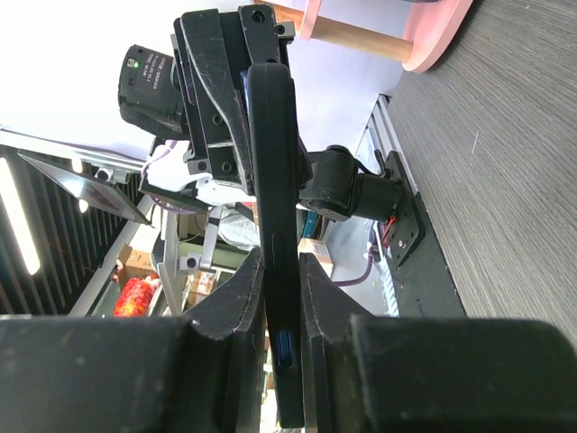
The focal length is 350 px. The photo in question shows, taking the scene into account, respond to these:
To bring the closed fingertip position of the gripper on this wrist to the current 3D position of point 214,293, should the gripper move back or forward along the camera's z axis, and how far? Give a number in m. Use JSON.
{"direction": "back", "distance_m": 0.055}

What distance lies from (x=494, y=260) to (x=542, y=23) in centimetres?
20.4

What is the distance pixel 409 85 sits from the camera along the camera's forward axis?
1.862 ft

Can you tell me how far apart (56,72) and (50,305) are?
10.768 feet

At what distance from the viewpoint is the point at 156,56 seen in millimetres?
270

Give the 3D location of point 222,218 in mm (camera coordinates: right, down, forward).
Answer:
(-171, 7, 895)

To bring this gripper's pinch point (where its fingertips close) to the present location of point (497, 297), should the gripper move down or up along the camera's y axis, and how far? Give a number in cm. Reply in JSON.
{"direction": "down", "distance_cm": 4.6}

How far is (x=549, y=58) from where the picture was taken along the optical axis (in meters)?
0.28

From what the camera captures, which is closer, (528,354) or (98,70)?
(528,354)

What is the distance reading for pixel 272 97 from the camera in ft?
0.34

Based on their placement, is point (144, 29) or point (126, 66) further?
point (144, 29)

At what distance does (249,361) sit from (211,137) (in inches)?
6.35

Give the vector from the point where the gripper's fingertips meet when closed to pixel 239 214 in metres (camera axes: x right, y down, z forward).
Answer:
(-0.128, -0.023, 0.766)

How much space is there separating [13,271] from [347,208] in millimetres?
3163

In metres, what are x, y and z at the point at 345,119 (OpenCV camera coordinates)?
(0.121, -0.208, 0.760)

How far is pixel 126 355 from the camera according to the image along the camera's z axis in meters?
0.03

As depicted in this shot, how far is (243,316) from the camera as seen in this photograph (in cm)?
7.9

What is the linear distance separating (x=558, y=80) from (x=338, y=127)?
0.53m

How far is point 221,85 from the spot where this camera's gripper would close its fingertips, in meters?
0.10

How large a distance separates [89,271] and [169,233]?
3.56 meters

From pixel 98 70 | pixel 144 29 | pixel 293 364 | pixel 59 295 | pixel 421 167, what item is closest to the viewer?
pixel 293 364

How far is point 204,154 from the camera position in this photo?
0.23 m

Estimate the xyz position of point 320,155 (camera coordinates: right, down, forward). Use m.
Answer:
(0.040, -0.079, 0.465)

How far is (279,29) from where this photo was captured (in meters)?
0.23

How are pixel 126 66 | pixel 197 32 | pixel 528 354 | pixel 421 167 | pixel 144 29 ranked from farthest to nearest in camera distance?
pixel 144 29 → pixel 421 167 → pixel 126 66 → pixel 197 32 → pixel 528 354

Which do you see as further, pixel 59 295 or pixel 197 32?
pixel 59 295

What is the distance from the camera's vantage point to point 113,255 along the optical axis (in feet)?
12.68
